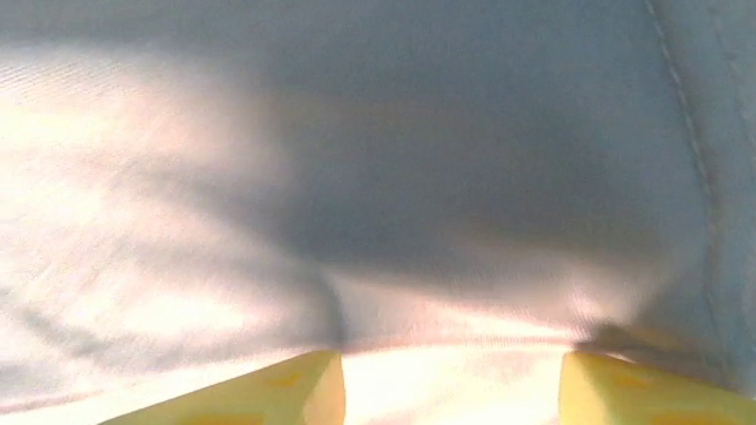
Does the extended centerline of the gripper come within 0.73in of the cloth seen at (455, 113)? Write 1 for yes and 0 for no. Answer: 0
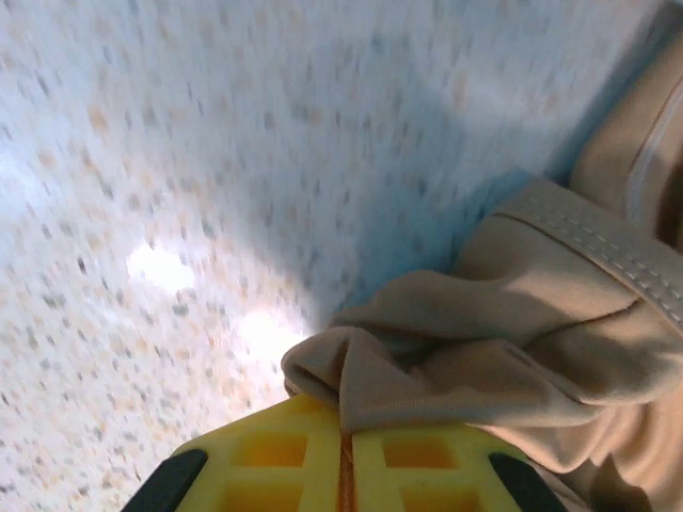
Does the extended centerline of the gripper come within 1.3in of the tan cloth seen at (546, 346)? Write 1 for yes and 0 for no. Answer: 0
